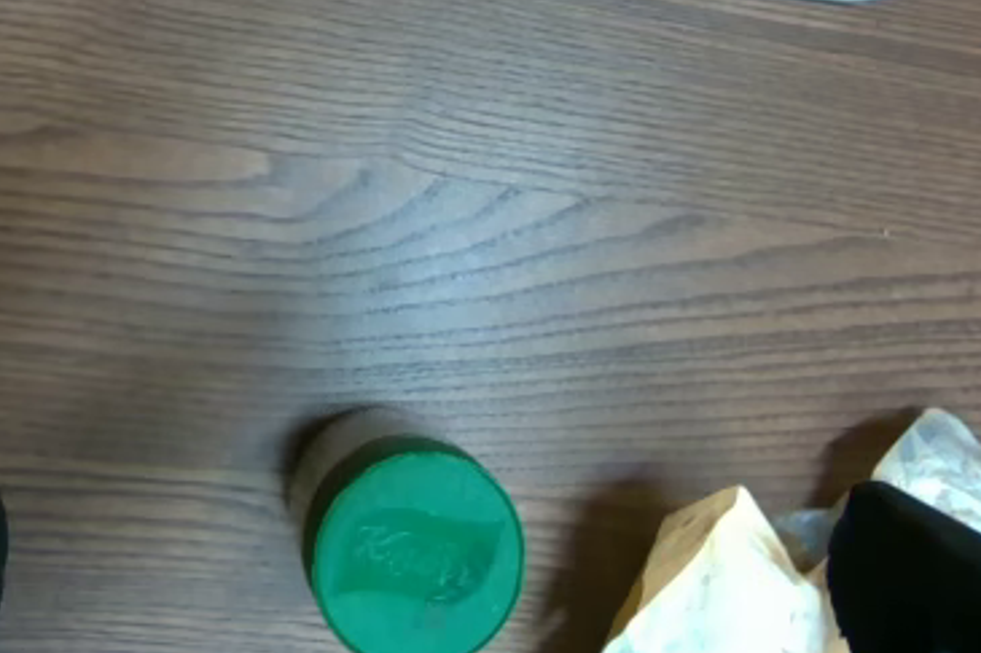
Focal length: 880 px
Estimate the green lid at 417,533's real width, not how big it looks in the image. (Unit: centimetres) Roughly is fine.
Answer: It's about 6 cm across.
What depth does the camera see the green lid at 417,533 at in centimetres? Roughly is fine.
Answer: The green lid at 417,533 sits about 26 cm away.
